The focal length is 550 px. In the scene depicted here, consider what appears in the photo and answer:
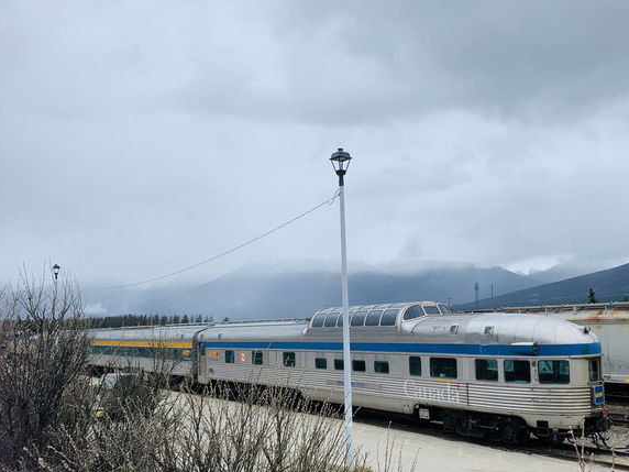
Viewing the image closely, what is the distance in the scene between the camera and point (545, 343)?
638 inches

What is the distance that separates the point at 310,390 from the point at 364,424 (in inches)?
105

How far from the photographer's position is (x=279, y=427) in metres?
6.44

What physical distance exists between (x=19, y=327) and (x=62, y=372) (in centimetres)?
354

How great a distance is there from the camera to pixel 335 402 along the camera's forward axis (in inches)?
874

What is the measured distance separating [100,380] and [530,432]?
558 inches

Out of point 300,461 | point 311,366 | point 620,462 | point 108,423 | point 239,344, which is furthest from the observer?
point 239,344

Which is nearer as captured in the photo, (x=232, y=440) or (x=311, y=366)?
(x=232, y=440)

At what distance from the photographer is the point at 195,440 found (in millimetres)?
6677

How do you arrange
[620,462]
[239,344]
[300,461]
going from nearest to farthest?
[300,461], [620,462], [239,344]

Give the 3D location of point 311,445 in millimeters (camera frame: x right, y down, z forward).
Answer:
(-31, 2372, 6211)

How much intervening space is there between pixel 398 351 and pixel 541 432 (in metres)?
5.23

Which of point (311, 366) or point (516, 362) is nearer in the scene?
point (516, 362)

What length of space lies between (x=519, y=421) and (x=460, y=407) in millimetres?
1821

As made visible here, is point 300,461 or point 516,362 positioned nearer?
point 300,461

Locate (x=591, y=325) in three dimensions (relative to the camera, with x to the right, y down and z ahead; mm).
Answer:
(12926, 4165, 25603)

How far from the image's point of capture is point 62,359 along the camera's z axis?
12.7 meters

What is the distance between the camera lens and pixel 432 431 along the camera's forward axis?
1943 cm

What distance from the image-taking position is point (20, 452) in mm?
11316

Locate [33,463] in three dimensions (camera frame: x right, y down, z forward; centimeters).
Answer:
(-563, 457, 1097)

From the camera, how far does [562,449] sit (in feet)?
55.3

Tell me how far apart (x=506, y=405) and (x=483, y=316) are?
2.95m

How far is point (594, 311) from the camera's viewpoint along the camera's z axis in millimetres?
26323
